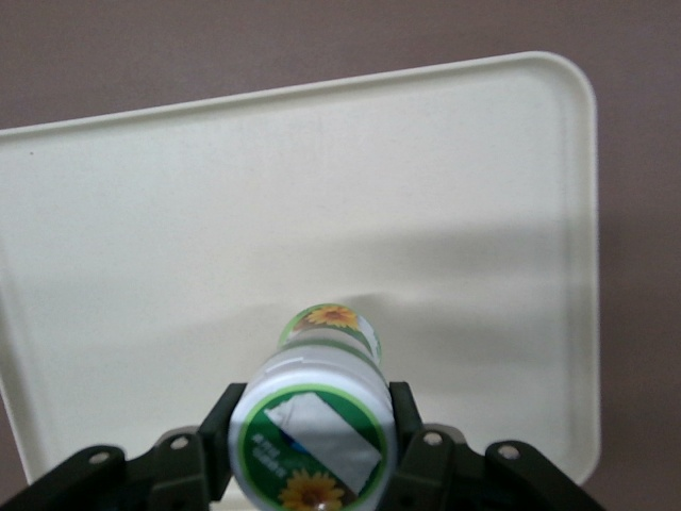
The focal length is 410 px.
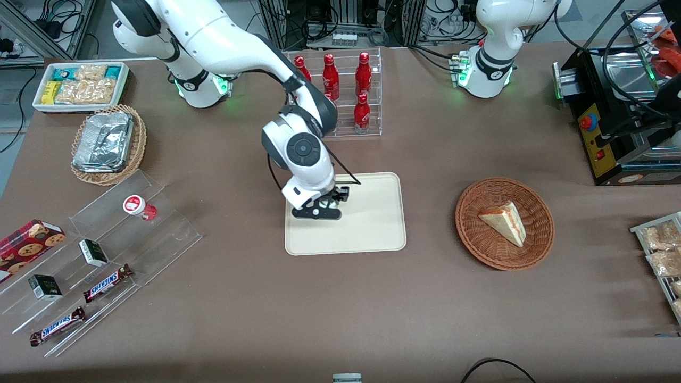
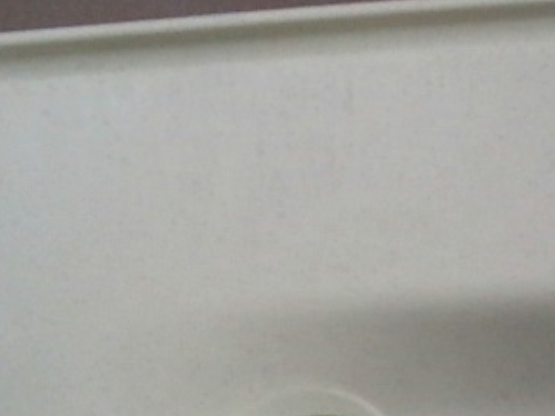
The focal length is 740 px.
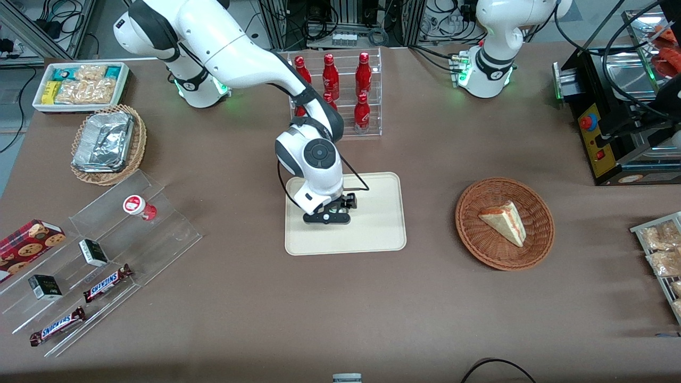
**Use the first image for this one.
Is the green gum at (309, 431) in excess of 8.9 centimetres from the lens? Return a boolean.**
true

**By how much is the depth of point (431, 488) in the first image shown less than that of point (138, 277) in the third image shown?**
13.5 centimetres

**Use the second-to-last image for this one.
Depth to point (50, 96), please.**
around 21.9 centimetres

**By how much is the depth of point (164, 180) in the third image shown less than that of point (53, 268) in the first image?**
5.3 centimetres

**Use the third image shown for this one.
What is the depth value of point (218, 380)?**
around 21.1 centimetres

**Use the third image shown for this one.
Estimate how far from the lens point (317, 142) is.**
around 20.7 centimetres

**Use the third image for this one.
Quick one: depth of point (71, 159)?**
around 21.8 centimetres

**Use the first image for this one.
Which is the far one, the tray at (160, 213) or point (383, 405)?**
the tray at (160, 213)

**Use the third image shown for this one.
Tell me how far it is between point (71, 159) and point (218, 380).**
around 7.4 centimetres

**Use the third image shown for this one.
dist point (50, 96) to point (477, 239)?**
around 12.5 centimetres

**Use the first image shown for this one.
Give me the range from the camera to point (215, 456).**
around 11.2 centimetres

